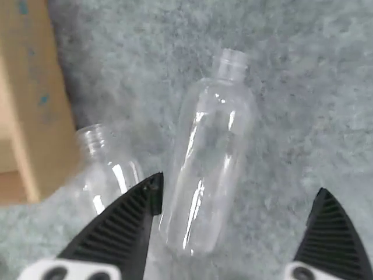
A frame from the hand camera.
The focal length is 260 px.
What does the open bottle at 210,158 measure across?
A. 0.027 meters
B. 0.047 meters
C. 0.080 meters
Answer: B. 0.047 meters
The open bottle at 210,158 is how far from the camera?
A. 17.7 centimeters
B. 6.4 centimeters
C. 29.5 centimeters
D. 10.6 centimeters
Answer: A. 17.7 centimeters
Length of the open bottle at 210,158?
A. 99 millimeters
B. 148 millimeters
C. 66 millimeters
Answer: B. 148 millimeters
